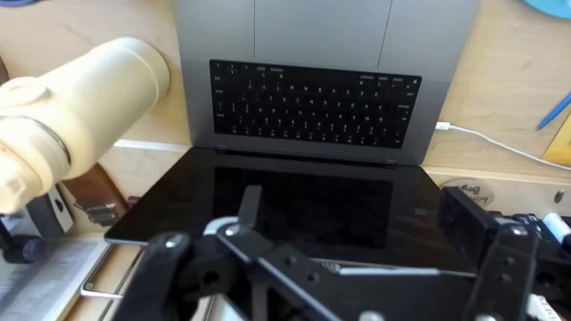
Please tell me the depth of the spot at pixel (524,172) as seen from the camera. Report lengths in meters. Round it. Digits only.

0.51

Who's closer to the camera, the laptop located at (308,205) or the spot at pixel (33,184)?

spot at pixel (33,184)

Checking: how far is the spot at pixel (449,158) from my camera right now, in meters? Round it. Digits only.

0.51

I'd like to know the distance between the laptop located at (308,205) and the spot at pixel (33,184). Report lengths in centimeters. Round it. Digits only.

25

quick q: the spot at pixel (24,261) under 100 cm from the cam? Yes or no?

Yes.

